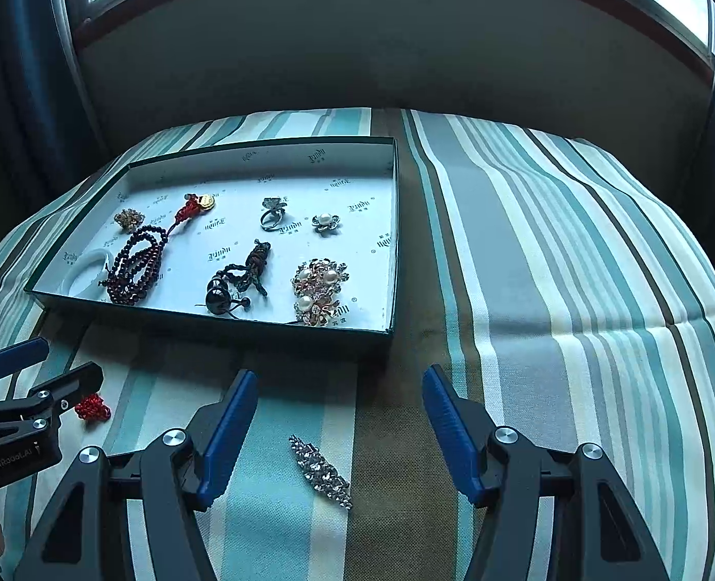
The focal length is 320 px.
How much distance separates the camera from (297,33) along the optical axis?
52.7cm

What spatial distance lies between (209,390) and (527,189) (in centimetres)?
32.5

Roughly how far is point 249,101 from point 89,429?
0.779 metres

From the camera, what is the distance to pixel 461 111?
2.141 feet

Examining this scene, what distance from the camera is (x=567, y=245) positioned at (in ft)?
0.732

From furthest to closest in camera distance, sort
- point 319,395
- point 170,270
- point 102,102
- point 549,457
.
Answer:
1. point 102,102
2. point 170,270
3. point 319,395
4. point 549,457

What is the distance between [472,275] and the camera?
0.205m

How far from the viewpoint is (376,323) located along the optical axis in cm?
18.2

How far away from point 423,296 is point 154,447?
166 millimetres

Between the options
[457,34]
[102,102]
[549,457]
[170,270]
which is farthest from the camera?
[102,102]

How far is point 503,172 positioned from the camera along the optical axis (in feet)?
0.984

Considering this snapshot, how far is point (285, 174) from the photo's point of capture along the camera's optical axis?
0.973 ft

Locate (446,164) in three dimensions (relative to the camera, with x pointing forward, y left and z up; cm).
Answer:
(31.8, -9.9, 13.8)

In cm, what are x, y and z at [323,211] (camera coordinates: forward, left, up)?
(25.3, 2.7, 6.5)

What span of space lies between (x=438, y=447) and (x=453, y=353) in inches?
2.11

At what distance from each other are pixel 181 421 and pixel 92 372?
61 millimetres

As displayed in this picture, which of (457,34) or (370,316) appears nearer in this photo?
(370,316)

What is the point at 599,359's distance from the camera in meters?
0.154

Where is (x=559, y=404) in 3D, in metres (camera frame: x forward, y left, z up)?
(0.142, -0.114, -0.063)

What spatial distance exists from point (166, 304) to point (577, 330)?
11.20 inches

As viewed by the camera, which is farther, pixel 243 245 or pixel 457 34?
pixel 457 34

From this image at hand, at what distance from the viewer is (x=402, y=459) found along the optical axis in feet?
0.437

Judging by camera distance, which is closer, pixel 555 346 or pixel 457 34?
pixel 555 346
